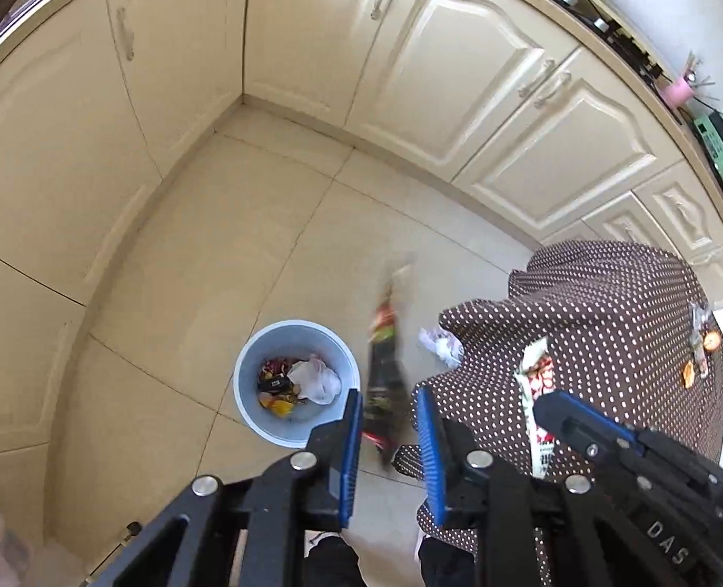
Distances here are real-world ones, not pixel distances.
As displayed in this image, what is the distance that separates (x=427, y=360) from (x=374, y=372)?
168 mm

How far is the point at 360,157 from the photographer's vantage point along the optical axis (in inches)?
41.97

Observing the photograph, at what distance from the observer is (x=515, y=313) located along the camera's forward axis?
1.264ft

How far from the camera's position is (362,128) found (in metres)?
0.953

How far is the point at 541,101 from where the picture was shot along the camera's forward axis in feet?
1.974

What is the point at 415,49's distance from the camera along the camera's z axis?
62.3cm

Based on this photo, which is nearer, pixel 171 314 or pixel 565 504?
pixel 565 504

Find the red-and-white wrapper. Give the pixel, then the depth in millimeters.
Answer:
(537, 381), 345 millimeters

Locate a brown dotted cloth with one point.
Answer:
(622, 334)

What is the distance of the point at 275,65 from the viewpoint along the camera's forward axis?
2.616 feet

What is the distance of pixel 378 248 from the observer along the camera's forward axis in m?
0.983

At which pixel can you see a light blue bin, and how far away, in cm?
(243, 381), 59.3 cm

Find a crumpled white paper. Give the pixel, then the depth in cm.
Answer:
(440, 341), 63.2 cm

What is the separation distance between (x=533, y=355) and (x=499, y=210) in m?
0.799

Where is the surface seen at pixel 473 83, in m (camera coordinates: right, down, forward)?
(0.265, -0.534, 0.651)

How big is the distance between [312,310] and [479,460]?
83.0 cm

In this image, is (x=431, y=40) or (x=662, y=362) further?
(x=431, y=40)

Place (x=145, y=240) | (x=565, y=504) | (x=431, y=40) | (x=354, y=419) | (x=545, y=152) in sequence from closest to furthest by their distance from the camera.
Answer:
(x=565, y=504)
(x=354, y=419)
(x=431, y=40)
(x=545, y=152)
(x=145, y=240)

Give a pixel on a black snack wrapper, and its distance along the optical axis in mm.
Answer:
(385, 370), 874 mm

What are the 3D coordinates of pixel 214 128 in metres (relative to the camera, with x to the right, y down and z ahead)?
(-0.514, -0.571, 0.928)

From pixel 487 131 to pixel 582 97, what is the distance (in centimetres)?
29.4

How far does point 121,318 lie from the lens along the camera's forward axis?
74.1cm
